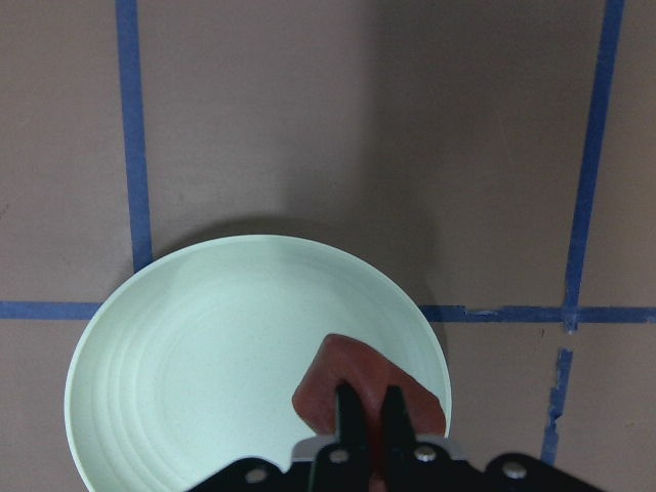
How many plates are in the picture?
There is one plate.
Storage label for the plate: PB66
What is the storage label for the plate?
The storage label for the plate is PB66.
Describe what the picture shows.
A black gripper holds a dark reddish-brown object over a pale plate on a brownish-grey surface marked with blue tape lines.
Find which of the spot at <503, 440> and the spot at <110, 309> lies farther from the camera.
The spot at <503, 440>
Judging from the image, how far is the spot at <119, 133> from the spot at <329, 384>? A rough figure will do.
0.17 metres
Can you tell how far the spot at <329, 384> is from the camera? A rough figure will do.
0.16 metres
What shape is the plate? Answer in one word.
Round
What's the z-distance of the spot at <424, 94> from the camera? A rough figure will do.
0.24 metres
